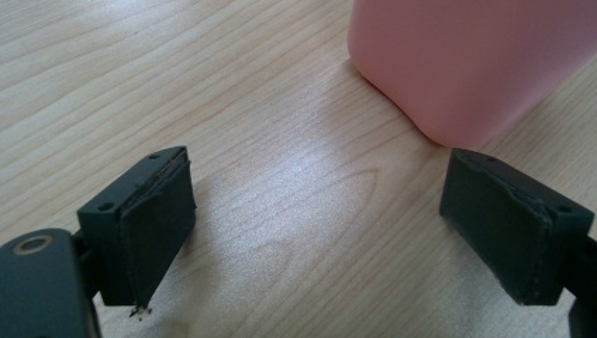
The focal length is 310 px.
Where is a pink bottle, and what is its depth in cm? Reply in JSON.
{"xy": [465, 59], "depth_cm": 7.8}
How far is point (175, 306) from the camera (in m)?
0.088
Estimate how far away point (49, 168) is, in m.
0.106
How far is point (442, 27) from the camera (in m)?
0.079
